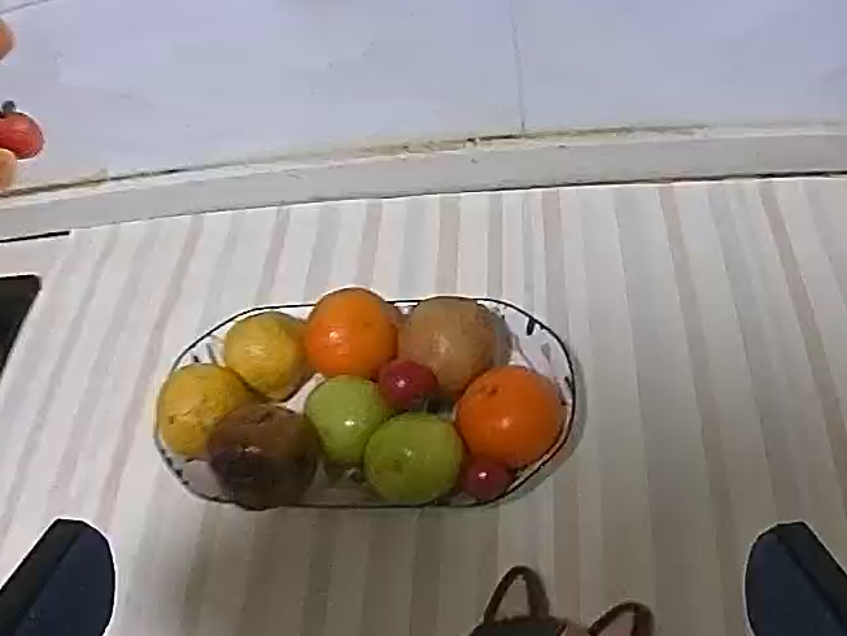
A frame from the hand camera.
1. Switching this landscape shot to portrait by rotating it 90 degrees to the right, is the dark brown fruit at (265,448) below or above the mango?
[1] above
[2] below
[1]
2. Camera's view: is leftward or rightward the way to push the mango so it ends up touching the dark brown fruit at (265,448)?
[1] rightward
[2] leftward
[2]
3. If the photo were flipped upside down, which of the dark brown fruit at (265,448) or the mango would end up nearer the top edge?
[1] the dark brown fruit
[2] the mango
[1]
